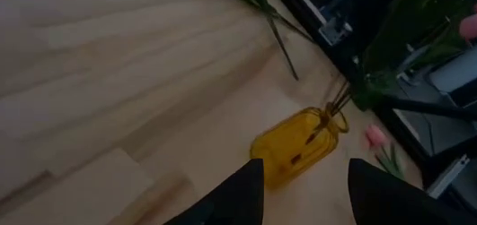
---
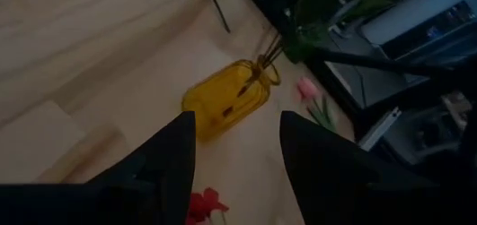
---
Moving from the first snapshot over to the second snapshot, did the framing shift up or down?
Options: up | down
down
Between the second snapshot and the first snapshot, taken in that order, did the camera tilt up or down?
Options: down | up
up
